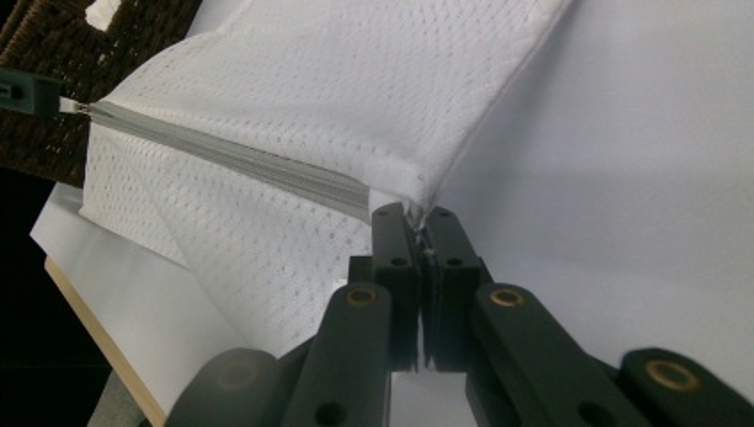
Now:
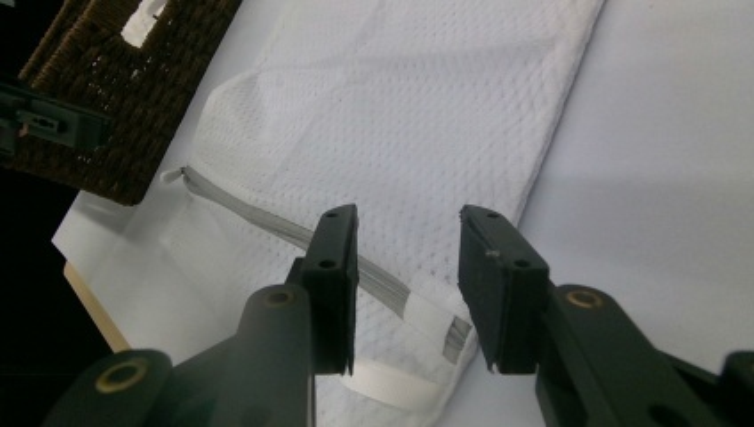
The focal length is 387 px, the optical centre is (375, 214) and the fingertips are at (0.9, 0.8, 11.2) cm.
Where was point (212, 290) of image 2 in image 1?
[189, 262]
